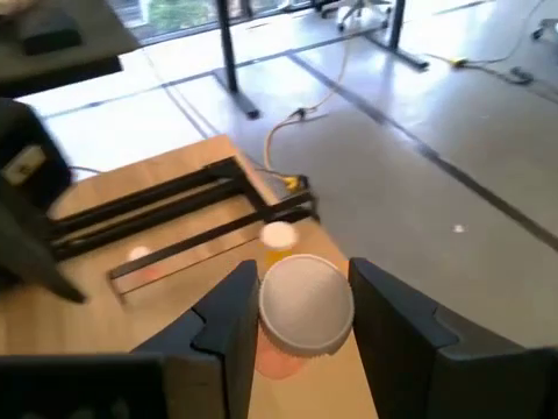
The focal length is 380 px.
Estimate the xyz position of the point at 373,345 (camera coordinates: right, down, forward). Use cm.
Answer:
(2.1, 3.0, 8.3)

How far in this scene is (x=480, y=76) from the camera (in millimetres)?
2617

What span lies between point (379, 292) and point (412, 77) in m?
2.882

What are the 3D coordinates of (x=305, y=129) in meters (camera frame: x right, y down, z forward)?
(0.155, -0.473, 2.241)

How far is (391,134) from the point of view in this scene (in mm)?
2182

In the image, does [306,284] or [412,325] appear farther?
[306,284]

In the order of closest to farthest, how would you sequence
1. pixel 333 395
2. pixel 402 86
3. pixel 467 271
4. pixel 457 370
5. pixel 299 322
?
pixel 457 370 < pixel 299 322 < pixel 333 395 < pixel 467 271 < pixel 402 86

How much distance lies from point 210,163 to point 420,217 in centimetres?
130.7

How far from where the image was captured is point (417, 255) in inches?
61.64

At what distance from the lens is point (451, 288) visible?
4.767 feet

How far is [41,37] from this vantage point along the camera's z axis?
748 millimetres

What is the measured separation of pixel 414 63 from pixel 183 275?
2.892m

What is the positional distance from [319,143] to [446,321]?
212.3 centimetres

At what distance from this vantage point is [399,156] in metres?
2.033

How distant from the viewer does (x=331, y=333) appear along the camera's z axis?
9.2cm

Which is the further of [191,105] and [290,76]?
[290,76]

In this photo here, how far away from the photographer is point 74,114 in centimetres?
247.2

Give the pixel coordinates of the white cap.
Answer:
(301, 304)
